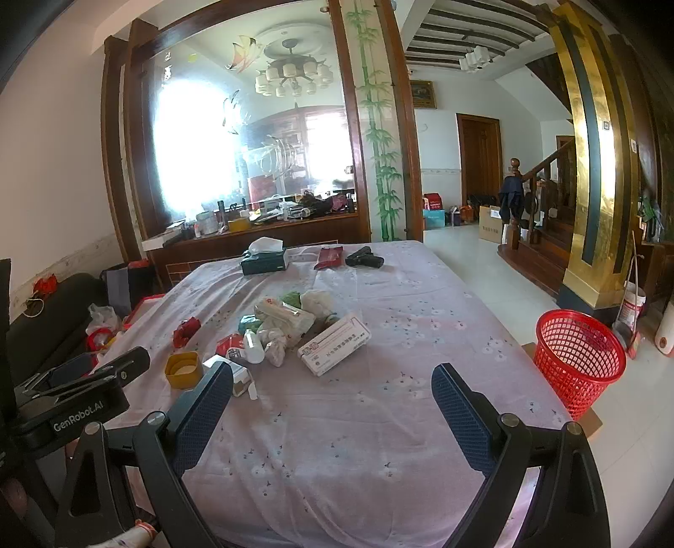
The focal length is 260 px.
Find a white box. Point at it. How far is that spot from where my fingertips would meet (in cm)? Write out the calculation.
Where the fingertips would meet: at (334, 362), depth ≈ 12.9 cm
White box: at (349, 334), depth ≈ 41.1 cm
Ahead = object depth - fingertip depth = 41.1 - 12.9 = 28.2 cm
Right of the fingertips ≈ 2.7 cm
Down from the fingertips ≈ 3.3 cm
Total distance = √(ahead² + right² + down²) = √(28.2² + 2.7² + 3.3²) = 28.5 cm
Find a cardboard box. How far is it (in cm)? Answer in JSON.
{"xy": [490, 219], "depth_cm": 311.9}
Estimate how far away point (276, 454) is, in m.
0.256
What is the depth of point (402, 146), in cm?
107.5
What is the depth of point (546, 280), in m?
1.890
